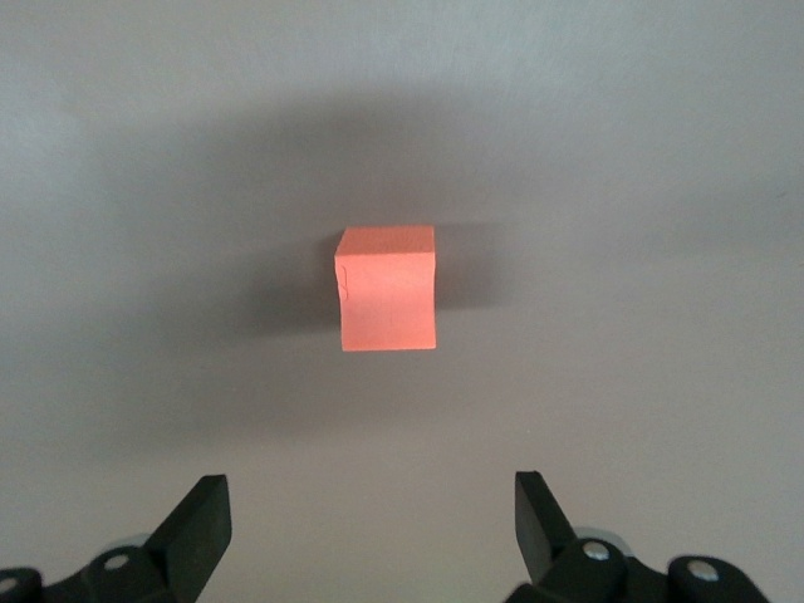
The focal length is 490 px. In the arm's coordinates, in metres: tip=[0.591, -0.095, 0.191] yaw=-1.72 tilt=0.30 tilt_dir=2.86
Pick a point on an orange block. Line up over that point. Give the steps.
Orange block: pixel (383, 263)
Spot straight below the gripper: (394, 302)
Offset right in the picture ≈ -0.006 m
Offset up in the picture ≈ 0.025 m
Picture right, in the arm's axes = (cos(yaw), sin(yaw)) = (cos(-1.72), sin(-1.72)) = (-0.149, -0.989)
Picture up, in the arm's axes = (-sin(yaw), cos(yaw)) = (0.989, -0.149)
Move = offset right × picture right + offset up × picture up = -0.006 × (-0.149, -0.989) + 0.025 × (0.989, -0.149) = (0.026, 0.002) m
Goal = tip + move = (0.591, -0.095) + (0.026, 0.002) = (0.617, -0.093) m
Length of the move = √(0.026² + 0.002²) = 0.026 m
Lined up before the move (within 0.02 m)? 0.026 ≥ 0.02, so no
